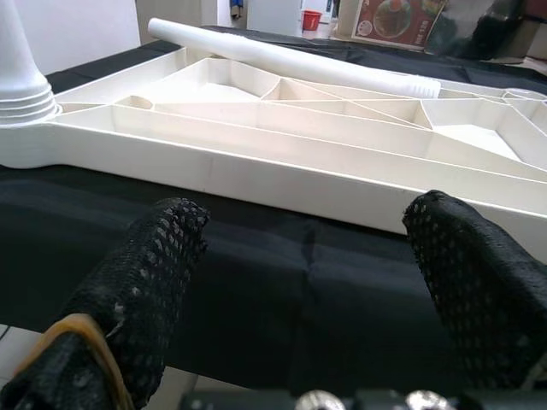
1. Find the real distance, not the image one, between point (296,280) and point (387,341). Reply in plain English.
~2.3 inches
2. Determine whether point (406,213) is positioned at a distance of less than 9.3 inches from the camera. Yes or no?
yes
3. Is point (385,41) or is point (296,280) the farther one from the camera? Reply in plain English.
Probably point (385,41).
